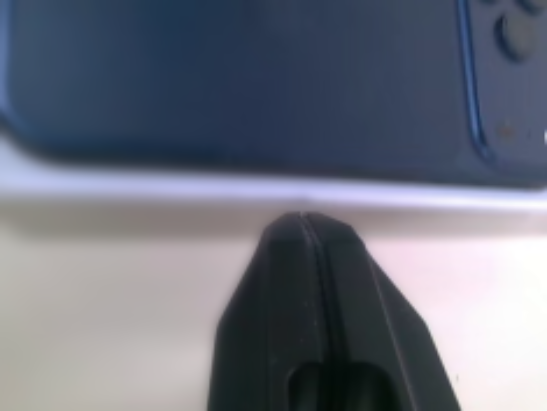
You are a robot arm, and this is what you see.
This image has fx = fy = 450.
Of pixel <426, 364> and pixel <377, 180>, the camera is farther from pixel <377, 180>.
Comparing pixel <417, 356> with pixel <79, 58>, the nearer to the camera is pixel <417, 356>.
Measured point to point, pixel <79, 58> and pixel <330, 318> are 0.074 meters apart.
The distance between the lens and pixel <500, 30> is 0.141 meters.
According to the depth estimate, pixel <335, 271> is 0.070 meters from the camera.
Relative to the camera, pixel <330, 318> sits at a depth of 0.065 meters.
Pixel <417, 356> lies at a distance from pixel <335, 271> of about 0.016 meters.
